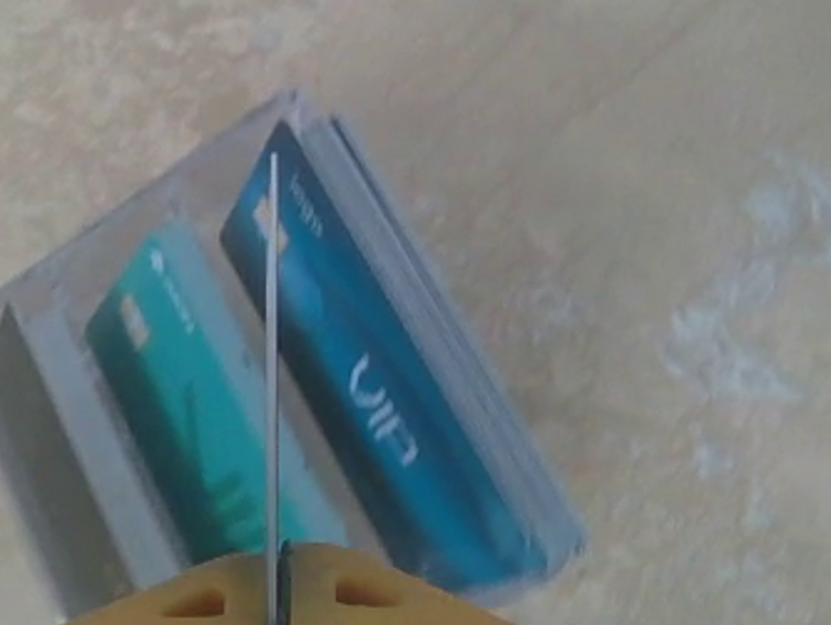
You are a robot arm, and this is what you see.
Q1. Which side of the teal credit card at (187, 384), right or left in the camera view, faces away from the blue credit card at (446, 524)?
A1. left

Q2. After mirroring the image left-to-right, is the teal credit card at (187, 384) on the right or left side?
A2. right

